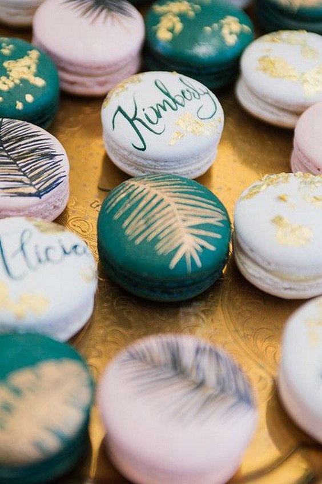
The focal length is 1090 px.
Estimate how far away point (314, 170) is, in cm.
39.8
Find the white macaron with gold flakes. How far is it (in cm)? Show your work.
Position in the image: (162, 124)
Edges: (101, 118), (221, 131)
Size in pixels = √((221 − 101)² + (131 − 118)²) = 121 px
True size ≈ 4.4 cm
Depth = focal length × true size ÷ size in pixels = 1090 × 4.4 ÷ 121 = 39.6 cm
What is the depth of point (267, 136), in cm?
43.4
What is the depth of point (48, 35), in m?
0.429
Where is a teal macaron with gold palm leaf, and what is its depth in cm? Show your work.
Position in the image: (162, 237)
Edges: (99, 219), (226, 255)
Size in pixels = √((226 − 99)² + (255 − 219)²) = 132 px
True size ≈ 4.4 cm
Depth = focal length × true size ÷ size in pixels = 1090 × 4.4 ÷ 132 = 36.3 cm
